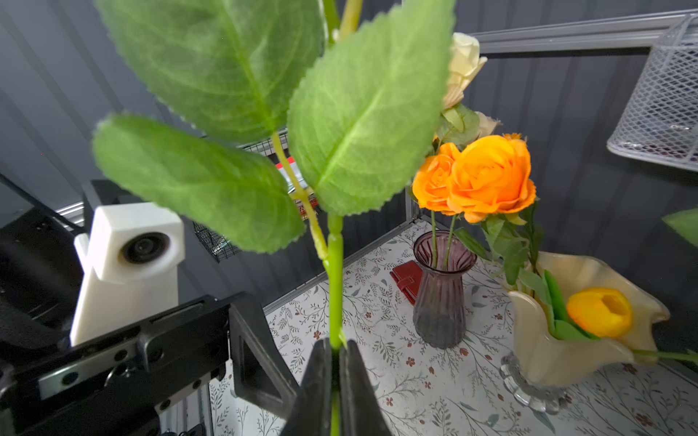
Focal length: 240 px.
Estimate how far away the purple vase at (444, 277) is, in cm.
45.5
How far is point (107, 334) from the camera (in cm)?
13.4
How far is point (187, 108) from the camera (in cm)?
6.1
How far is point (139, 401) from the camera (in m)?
0.142
